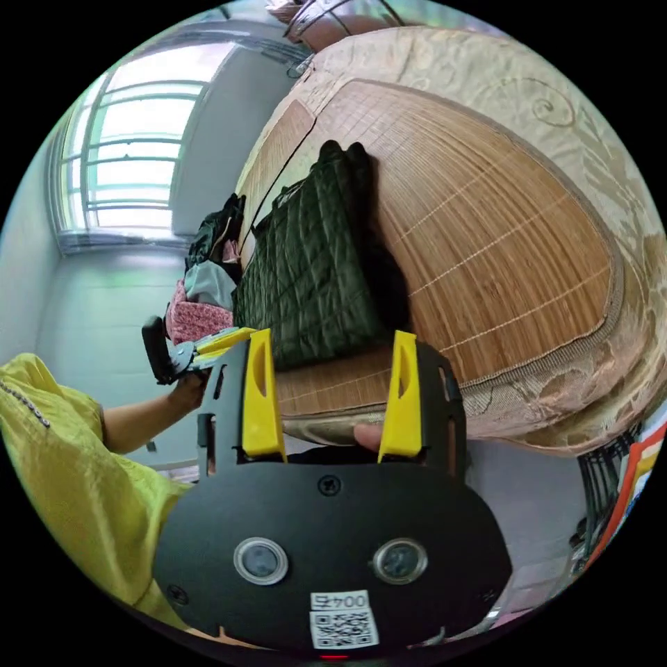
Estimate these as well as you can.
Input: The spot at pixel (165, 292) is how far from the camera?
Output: About 1.810 meters
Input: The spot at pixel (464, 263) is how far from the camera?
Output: About 0.132 meters
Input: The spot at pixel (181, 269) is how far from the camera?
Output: About 2.000 meters
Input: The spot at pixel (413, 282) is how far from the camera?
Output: About 0.173 meters
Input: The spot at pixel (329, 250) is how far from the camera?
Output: About 0.220 meters
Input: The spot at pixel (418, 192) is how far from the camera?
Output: About 0.158 meters
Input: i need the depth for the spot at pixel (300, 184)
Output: About 0.323 meters
